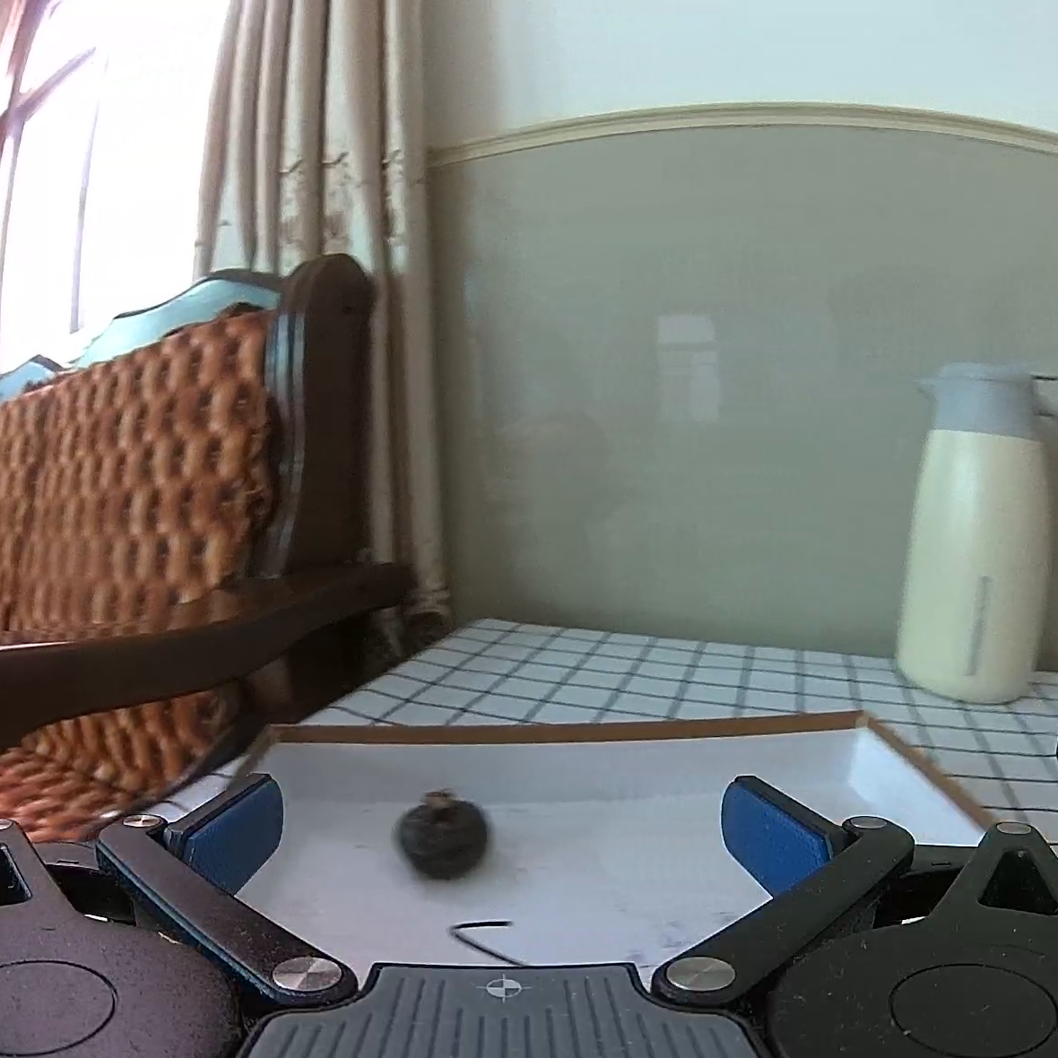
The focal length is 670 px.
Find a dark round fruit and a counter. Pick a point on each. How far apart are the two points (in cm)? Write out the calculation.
Dark round fruit: at (441, 836), depth ≈ 28.2 cm
Counter: at (594, 669), depth ≈ 56.7 cm
Difference across the image ≈ 11.6 cm
Depth difference = 56.7 − 28.2 = 28.5 cm
Distance = √(difference across the image² + depth difference²) = √(11.6² + 28.5²) = 30.8 cm
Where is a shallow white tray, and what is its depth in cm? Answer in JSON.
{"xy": [900, 763], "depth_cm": 29.9}
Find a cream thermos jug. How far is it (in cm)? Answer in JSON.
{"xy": [970, 537], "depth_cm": 42.8}
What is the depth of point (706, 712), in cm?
47.2
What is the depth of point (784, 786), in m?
0.34
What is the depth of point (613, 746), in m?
0.34
